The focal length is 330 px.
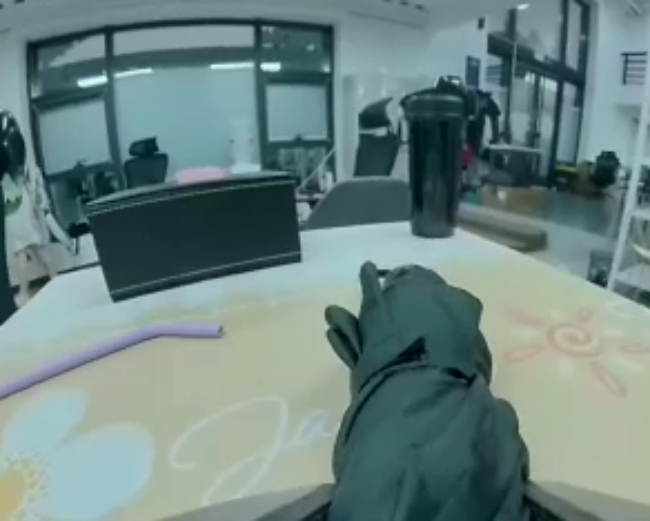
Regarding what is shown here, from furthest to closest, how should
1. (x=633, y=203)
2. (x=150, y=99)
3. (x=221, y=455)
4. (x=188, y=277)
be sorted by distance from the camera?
1. (x=150, y=99)
2. (x=633, y=203)
3. (x=188, y=277)
4. (x=221, y=455)

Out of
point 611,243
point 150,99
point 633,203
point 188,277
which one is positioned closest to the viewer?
point 188,277

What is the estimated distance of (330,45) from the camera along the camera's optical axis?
14.354 ft

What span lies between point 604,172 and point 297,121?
624.7 cm

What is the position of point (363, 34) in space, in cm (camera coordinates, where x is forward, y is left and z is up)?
(425.6, -35.6, 303.6)

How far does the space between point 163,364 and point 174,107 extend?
451.8 cm

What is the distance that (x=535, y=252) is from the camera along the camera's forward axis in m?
3.116

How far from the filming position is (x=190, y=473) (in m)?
0.131

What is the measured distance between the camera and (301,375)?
0.621 ft

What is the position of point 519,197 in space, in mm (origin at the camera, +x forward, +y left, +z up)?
(3841, -2416, 897)

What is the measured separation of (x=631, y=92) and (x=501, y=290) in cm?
956.8

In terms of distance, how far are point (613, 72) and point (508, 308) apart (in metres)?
9.103

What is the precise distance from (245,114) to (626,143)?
26.375ft

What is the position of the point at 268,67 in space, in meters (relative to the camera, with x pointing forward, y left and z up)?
(4.225, 0.799, 2.408)

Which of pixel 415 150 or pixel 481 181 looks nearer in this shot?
pixel 415 150

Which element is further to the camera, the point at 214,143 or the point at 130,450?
the point at 214,143

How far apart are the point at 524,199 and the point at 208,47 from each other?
430.2 centimetres

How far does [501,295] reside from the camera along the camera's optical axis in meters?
0.260

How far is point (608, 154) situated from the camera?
5647mm

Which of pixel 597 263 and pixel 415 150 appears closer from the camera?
pixel 415 150

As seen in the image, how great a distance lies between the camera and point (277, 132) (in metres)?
4.482

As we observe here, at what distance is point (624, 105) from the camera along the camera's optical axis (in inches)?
224.03

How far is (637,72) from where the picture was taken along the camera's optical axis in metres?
5.355
